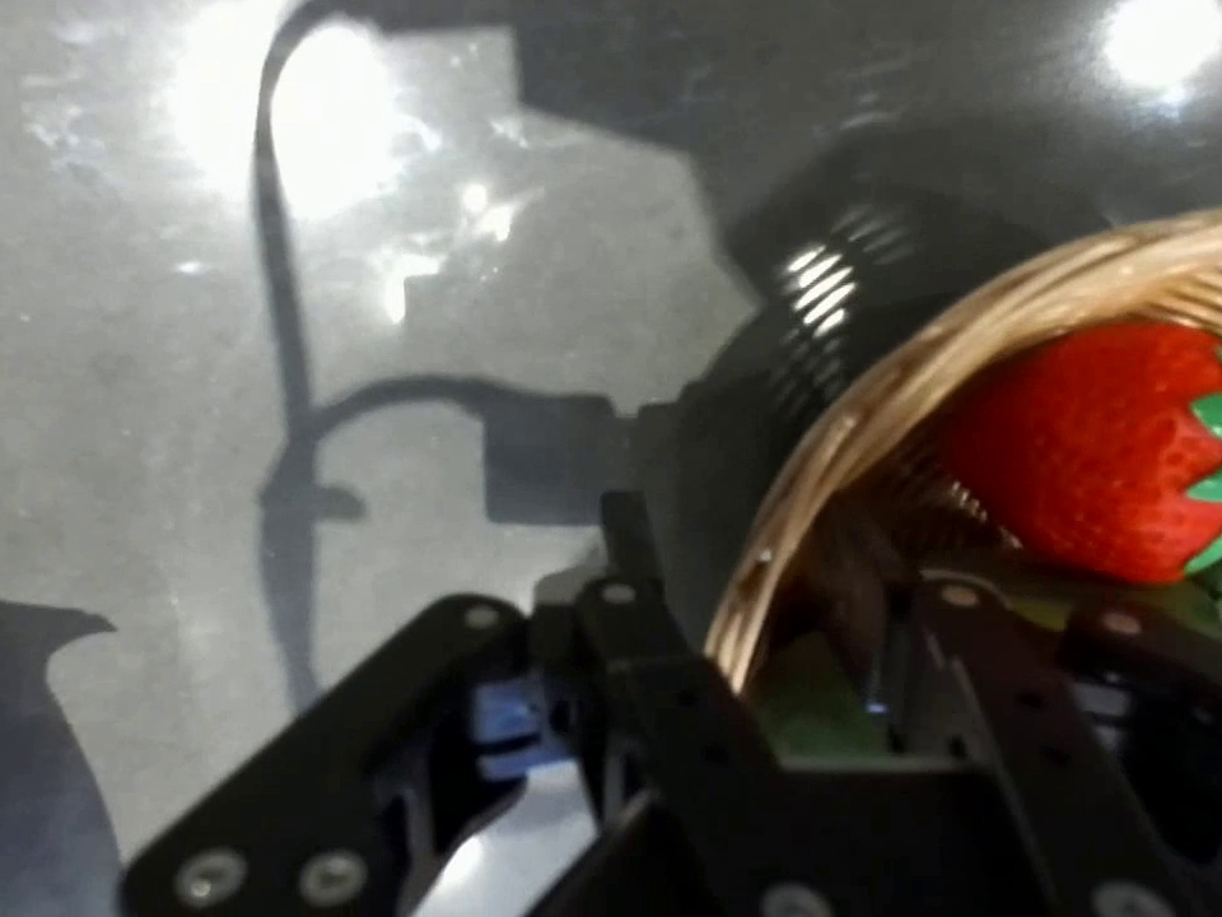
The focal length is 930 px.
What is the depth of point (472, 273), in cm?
18.9
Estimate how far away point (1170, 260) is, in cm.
15.9
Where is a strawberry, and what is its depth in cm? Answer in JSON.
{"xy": [1116, 434], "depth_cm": 16.8}
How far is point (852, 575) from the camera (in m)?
0.157
